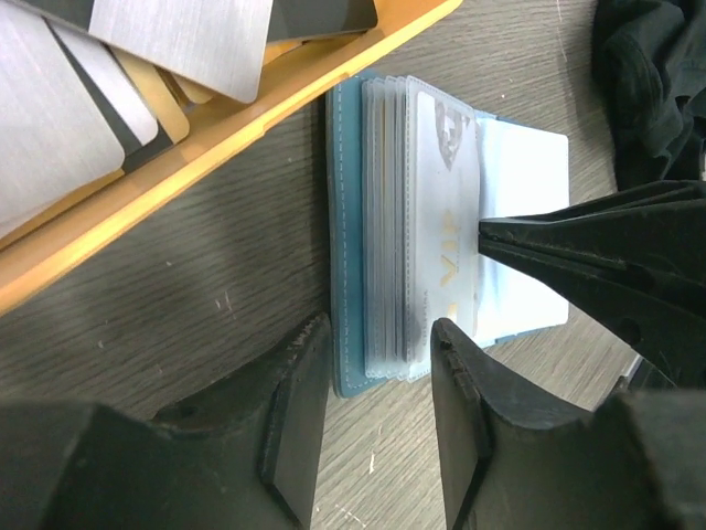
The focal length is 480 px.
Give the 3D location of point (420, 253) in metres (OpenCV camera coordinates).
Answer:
(0.022, -0.004, 0.152)

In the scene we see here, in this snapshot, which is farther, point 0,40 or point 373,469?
point 373,469

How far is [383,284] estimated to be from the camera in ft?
0.495

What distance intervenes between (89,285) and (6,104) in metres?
0.040

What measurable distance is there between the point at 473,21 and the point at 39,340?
19.7cm

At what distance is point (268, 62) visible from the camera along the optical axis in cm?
12.4

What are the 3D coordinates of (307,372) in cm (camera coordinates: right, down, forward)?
(-1.0, 2.4, 10.6)

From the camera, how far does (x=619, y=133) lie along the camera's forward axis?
0.316 metres

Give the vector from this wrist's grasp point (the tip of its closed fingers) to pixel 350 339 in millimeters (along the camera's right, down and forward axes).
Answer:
(-9, 5, 2)

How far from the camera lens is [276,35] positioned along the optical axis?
0.117 m

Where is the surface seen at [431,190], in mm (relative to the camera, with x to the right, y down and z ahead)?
(26, -24, 156)

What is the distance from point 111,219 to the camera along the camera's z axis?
0.231 ft

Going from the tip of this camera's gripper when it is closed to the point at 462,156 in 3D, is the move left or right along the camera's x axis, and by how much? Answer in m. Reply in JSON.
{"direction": "right", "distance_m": 0.032}

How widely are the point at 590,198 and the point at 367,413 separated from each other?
0.726ft

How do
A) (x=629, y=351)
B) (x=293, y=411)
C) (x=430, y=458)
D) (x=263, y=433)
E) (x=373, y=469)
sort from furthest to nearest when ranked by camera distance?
(x=629, y=351) > (x=430, y=458) > (x=373, y=469) > (x=293, y=411) > (x=263, y=433)

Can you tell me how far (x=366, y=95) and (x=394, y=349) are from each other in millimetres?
80

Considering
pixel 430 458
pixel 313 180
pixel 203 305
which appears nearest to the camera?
pixel 203 305

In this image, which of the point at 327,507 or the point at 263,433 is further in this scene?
the point at 327,507

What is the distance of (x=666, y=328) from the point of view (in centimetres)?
12.1

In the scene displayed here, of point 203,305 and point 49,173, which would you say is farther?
point 203,305

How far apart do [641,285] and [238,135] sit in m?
0.116

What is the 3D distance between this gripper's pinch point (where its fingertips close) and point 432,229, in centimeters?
3.7

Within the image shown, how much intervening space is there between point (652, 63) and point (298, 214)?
0.740 feet

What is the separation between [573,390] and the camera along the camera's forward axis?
11.61 inches

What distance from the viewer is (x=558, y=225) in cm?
15.7

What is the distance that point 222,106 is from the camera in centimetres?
11.3

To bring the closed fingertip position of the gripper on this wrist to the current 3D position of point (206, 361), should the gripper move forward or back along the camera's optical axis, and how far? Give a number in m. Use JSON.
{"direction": "back", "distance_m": 0.021}
